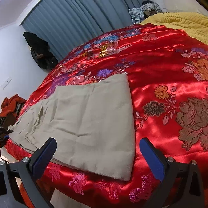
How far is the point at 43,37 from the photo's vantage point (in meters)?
1.910

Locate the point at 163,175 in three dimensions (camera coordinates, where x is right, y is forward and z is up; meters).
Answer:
(0.045, 0.048, -0.050)

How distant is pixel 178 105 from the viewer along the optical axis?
0.134 m

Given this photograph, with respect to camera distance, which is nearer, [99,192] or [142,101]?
[99,192]

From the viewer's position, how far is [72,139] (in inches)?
6.97

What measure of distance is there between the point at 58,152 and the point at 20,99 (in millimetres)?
1863

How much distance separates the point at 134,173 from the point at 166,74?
212mm

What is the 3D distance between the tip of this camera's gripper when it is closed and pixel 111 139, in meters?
0.027

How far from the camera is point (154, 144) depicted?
0.116 metres

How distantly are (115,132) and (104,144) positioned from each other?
2.5cm

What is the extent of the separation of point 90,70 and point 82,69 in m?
0.072

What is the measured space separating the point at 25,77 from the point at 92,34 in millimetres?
1910

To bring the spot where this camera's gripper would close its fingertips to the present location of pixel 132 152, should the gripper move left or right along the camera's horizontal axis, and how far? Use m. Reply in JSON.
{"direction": "right", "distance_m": 0.048}

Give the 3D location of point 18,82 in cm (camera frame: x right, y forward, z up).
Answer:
(-189.5, 156.7, 53.2)

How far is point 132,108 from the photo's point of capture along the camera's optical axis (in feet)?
0.570

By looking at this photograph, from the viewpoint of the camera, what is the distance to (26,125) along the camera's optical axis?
0.318 metres

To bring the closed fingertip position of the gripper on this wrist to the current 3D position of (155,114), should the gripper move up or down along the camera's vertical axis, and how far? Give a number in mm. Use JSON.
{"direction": "up", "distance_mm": 29}

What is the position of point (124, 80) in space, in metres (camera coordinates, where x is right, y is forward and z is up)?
(0.044, 0.207, 0.051)

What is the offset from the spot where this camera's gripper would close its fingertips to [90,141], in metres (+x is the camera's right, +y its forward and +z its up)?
(-0.015, 0.030, -0.019)

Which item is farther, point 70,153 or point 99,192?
point 70,153

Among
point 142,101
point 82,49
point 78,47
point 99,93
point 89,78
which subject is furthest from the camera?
point 78,47

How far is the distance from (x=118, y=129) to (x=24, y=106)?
2.780 ft

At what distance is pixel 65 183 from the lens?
0.121m

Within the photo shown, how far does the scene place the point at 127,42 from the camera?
464 millimetres

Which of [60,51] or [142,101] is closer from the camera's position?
[142,101]

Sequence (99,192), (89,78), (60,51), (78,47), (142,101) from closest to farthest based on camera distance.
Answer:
(99,192)
(142,101)
(89,78)
(78,47)
(60,51)

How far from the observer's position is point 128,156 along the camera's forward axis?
0.117 meters
